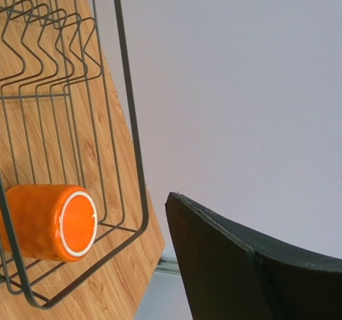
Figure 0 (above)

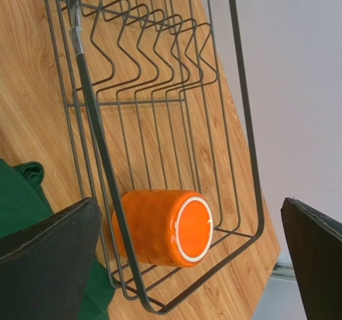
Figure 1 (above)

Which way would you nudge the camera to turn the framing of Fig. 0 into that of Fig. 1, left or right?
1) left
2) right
1)
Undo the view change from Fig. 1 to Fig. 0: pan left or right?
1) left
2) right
1)
